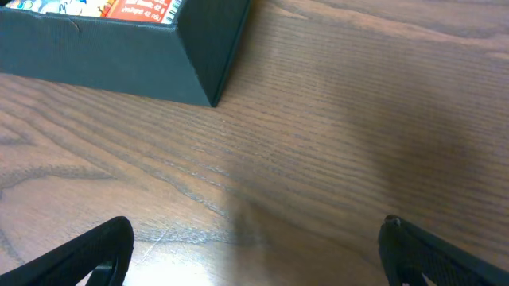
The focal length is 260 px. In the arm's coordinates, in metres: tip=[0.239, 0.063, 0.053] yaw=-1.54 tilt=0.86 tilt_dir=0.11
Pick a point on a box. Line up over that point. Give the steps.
Box: pixel (156, 60)
Where the gripper would land: (263, 245)
Error right in the image ≈ -0.059 m
Error up in the image ≈ 0.100 m
Image right, in the arm's axes = (cos(yaw), sin(yaw)) = (cos(-1.54), sin(-1.54)) = (0.031, -1.000)
Image up, in the arm's axes = (-sin(yaw), cos(yaw)) = (1.000, 0.031)
Move = error right × image right + error up × image up = -0.059 × (0.031, -1.000) + 0.100 × (1.000, 0.031) = (0.098, 0.062) m
Goal = tip + move = (0.239, 0.063) + (0.098, 0.062) = (0.337, 0.125) m
Distance to move = √(0.098² + 0.062²) = 0.116 m
Lined up before the move (within 0.02 m)? 0.116 ≥ 0.02, so no
